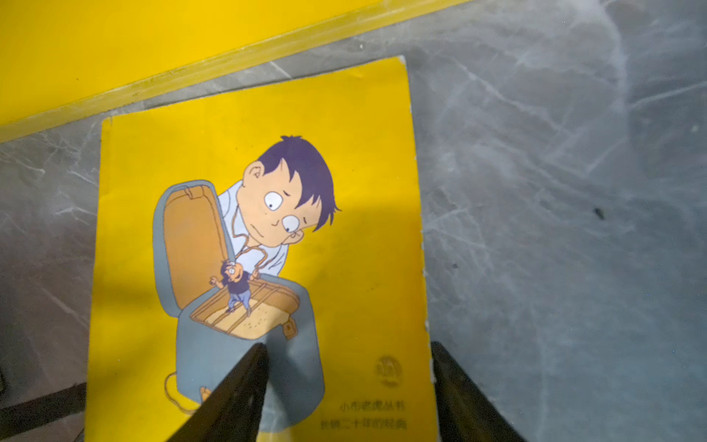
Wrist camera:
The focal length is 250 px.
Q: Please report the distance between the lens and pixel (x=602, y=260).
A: 90mm
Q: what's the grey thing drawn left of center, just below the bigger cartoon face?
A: an open suitcase
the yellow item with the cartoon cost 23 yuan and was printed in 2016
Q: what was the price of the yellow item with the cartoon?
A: 23 yuan
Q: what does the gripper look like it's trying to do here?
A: pick up a yellow picture book
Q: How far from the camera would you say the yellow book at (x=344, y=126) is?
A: 96mm
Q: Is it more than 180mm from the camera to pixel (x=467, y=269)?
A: No
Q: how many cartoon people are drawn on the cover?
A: two
